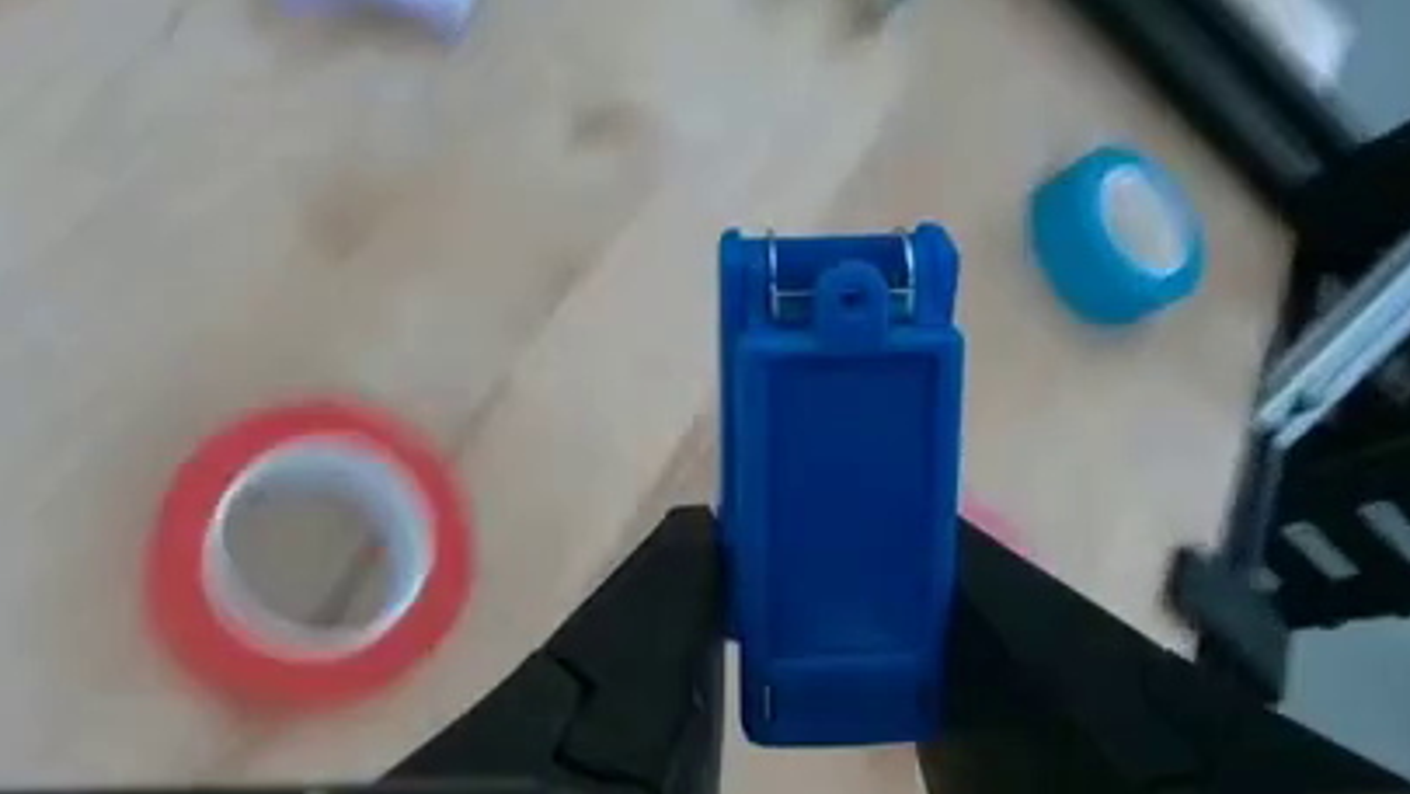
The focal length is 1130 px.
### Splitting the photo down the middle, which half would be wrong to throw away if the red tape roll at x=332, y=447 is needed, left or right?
left

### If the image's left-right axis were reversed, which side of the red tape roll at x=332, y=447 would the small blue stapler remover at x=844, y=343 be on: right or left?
left

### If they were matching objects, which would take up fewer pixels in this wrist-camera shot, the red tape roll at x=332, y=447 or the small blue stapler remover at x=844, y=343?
the red tape roll

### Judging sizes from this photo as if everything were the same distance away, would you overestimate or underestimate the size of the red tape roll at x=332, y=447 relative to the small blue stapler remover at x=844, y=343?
underestimate

